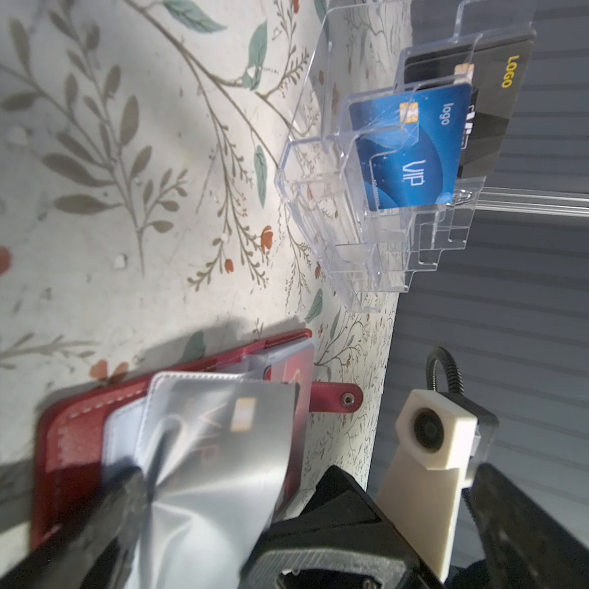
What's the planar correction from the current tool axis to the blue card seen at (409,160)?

right by 5.8cm, up by 6.7cm

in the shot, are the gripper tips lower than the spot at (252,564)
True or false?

false

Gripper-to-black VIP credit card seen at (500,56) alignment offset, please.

right by 8.7cm, up by 11.0cm

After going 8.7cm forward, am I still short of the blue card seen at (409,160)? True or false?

true

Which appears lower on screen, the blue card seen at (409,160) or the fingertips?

the fingertips

